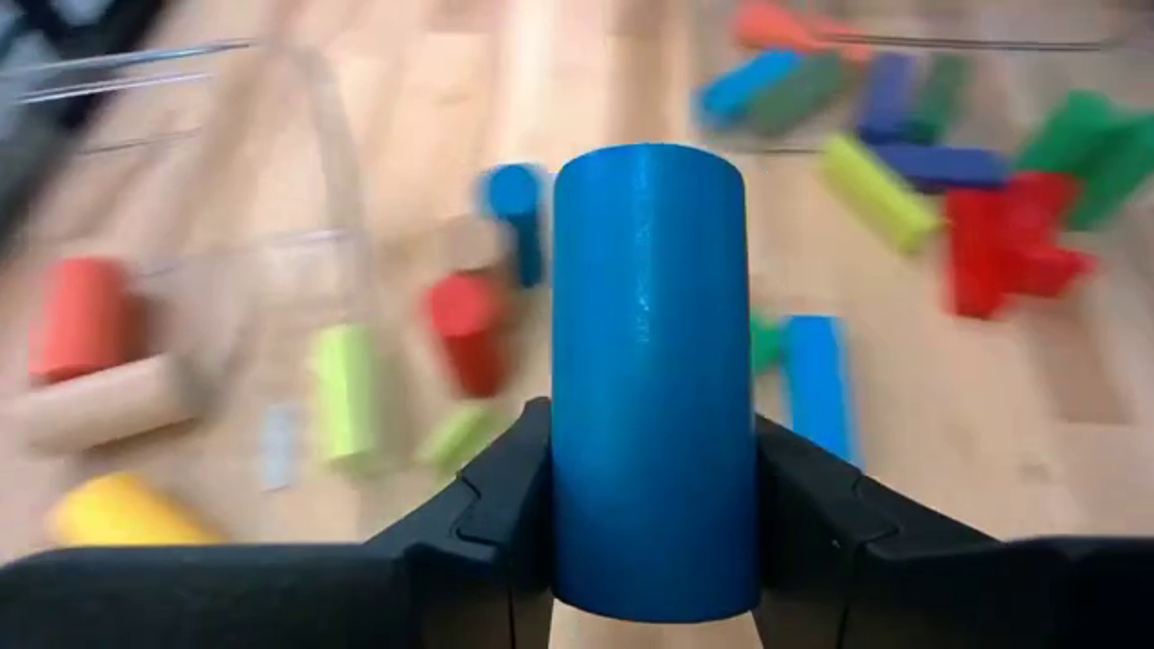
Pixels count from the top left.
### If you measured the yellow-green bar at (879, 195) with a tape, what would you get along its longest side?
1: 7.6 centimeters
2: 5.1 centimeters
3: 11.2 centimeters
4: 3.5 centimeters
1

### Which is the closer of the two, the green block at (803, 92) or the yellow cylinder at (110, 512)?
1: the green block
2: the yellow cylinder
2

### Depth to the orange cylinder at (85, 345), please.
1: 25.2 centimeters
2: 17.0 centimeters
1

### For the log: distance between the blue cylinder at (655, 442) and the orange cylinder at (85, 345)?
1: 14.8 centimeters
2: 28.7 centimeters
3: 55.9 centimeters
2

